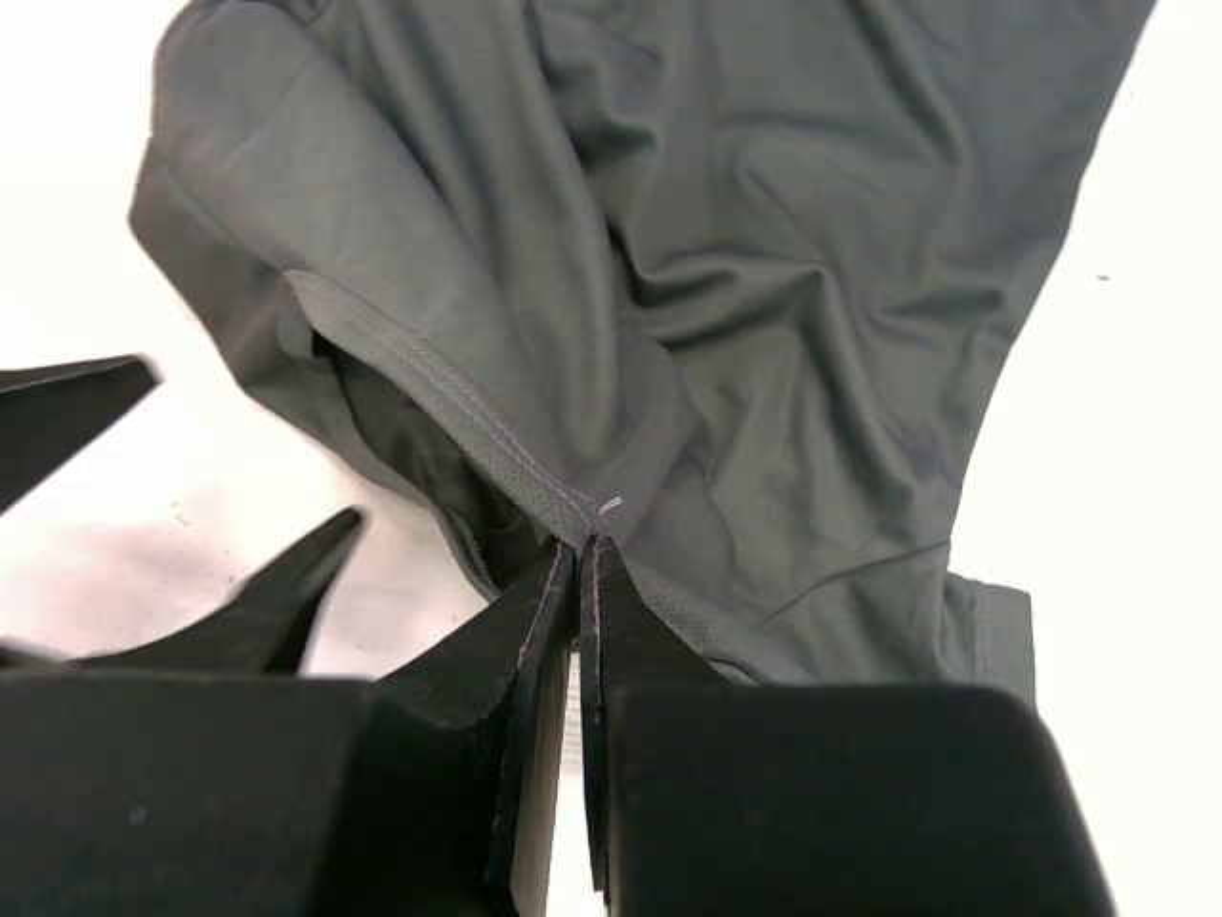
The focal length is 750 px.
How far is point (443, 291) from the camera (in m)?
0.216
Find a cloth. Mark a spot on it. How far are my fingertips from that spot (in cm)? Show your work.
Where the fingertips would meet: pixel (579, 553), depth ~ 14.9 cm
Cloth: pixel (676, 276), depth ~ 27.7 cm
Forward = object depth - fingertip depth = 27.7 - 14.9 = 12.8 cm
Right of the fingertips ~ 3.0 cm
Down from the fingertips ~ -8.8 cm
Straight-line distance = sqrt(forward**2 + right**2 + down**2) = sqrt(12.8**2 + 3.0**2 + (-8.8)**2) = 15.8 cm
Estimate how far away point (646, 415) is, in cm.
27.4
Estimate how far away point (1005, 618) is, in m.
0.270
